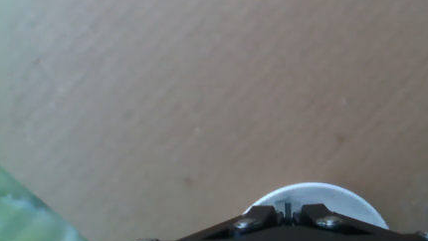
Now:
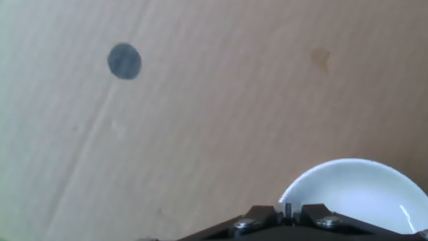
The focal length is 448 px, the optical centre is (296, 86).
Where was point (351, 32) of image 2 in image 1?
out of view
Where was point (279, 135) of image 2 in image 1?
[193, 30]
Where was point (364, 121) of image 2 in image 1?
[285, 48]
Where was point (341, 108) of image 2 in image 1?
[267, 26]
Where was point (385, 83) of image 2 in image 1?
[320, 18]
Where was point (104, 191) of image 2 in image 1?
out of view
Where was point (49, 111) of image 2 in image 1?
out of view
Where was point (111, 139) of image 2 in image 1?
out of view
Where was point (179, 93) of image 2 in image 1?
out of view
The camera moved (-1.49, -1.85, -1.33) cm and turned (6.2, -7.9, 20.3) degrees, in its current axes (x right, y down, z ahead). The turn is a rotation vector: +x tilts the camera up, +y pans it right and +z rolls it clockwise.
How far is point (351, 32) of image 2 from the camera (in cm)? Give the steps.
Match in image 1: out of view, so can't triangulate
Estimated depth ≈ 27.6 cm
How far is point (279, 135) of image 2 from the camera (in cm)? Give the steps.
Match in image 1: (193, 30)
Lens distortion: small
With the camera's turn undone = (193, 30) rotated by (-6.2, 7.9, -20.3) degrees = (251, 106)
Parallax in y = 106 - 135 = -29 px
Pixels from centre = 106 - 86 = 20 px
Depth = (focal length * move down - pixels from centre * move ahead) / parallax = (448 * (-1.85) - 20 * (-1.33)) / (-29) = (-828.8 - (-26.6)) / (-29) = -802.2 / (-29) = 27.7 cm
